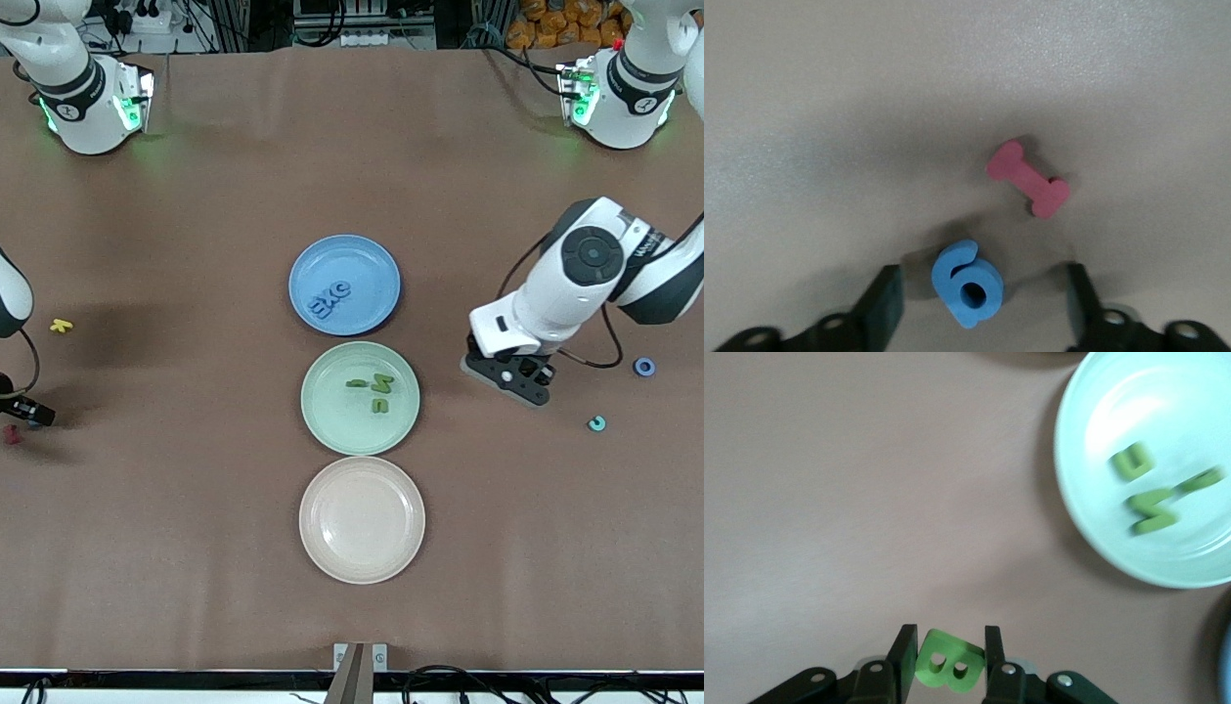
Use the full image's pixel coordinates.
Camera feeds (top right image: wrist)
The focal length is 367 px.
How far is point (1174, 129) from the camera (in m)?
0.14
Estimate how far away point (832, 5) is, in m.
0.14
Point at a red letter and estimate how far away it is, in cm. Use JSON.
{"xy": [1027, 179], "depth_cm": 14.0}
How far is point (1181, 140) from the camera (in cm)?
14.4
